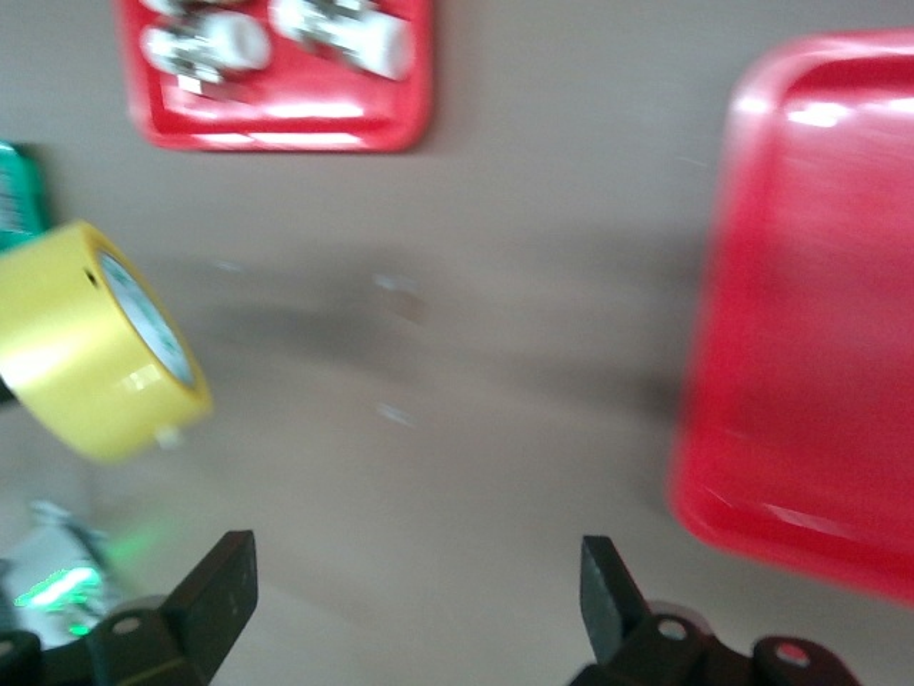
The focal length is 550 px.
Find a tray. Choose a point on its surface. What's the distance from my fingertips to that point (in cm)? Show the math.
Where the fingertips would meet: pixel (424, 546), depth ~ 16.4 cm
Tray: pixel (813, 329), depth ~ 35.8 cm
Ahead = object depth - fingertip depth = 35.8 - 16.4 = 19.4 cm
Right of the fingertips ~ 24.1 cm
Down from the fingertips ~ -7.0 cm
Distance = sqrt(ahead**2 + right**2 + down**2) = sqrt(19.4**2 + 24.1**2 + (-7.0)**2) = 31.7 cm
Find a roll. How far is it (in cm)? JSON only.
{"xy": [84, 345], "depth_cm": 26.4}
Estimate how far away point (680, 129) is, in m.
0.361
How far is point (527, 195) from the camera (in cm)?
42.0
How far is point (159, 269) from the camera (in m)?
0.639
